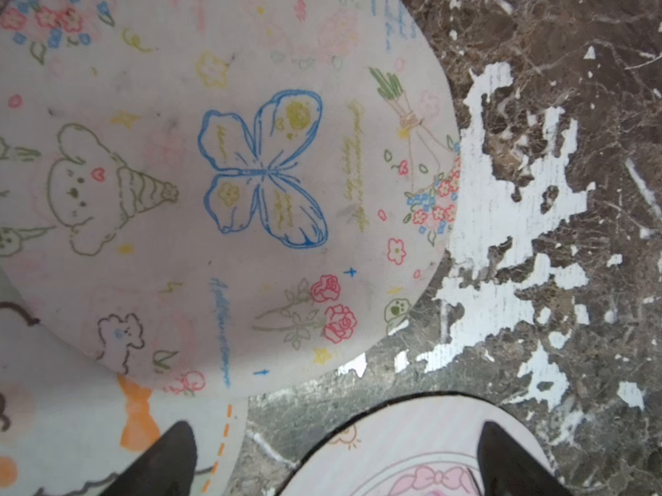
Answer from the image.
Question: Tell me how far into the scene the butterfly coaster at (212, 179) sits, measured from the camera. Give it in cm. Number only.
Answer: 12.6

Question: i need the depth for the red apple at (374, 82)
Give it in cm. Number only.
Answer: Red apple not found.

